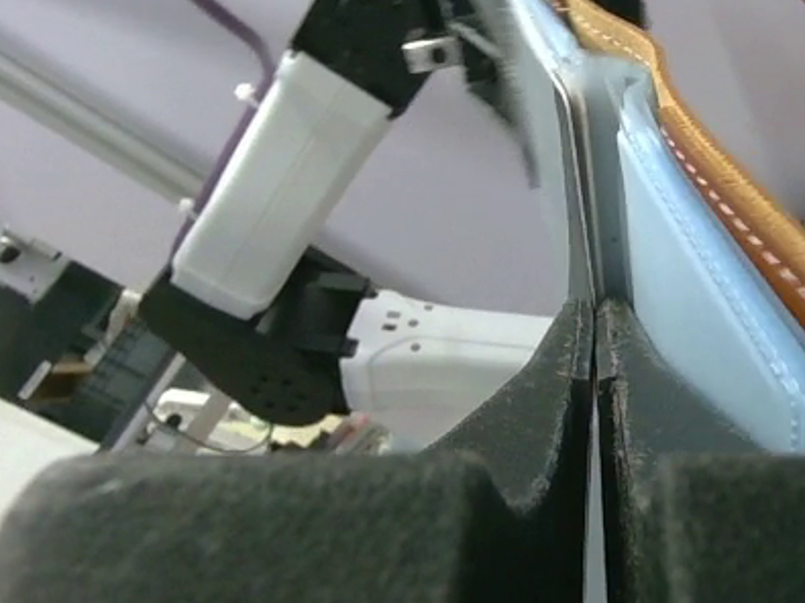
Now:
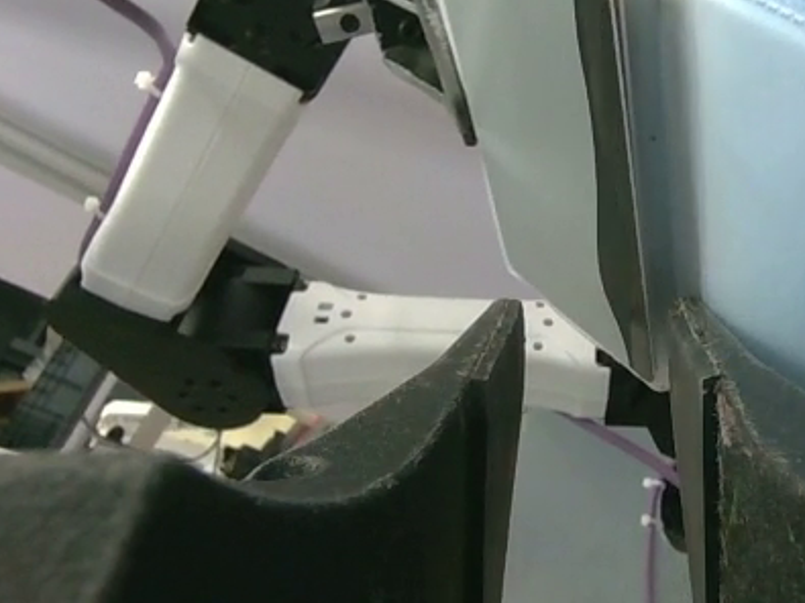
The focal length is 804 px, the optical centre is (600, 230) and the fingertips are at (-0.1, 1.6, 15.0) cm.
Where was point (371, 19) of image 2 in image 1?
[459, 53]
